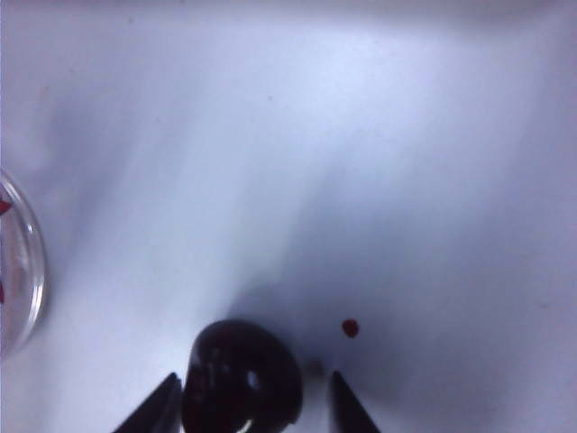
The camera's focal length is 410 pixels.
the cherry at (241, 379) depth = 91 mm.
the spot at (195, 373) depth estimate = 95 mm.
the spot at (11, 121) depth (from camera) = 125 mm.
camera-to-spot at (477, 36) distance = 96 mm.
which farther the spot at (252, 407) or the spot at (81, 57) = The spot at (81, 57).
depth to the spot at (404, 223) = 103 mm.
